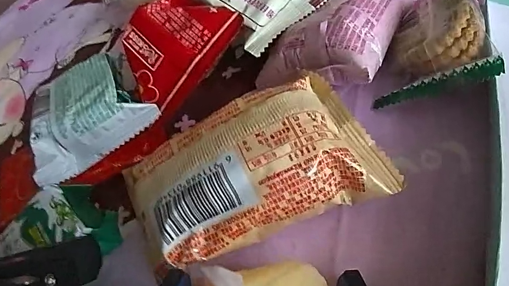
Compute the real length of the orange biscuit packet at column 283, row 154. 3.6 inches
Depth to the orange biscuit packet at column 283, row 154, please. 4.7 inches
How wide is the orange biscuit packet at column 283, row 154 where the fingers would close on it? 2.0 inches
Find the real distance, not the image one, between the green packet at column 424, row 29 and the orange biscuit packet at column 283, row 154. 4.1 inches
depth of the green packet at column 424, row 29 6.1 inches
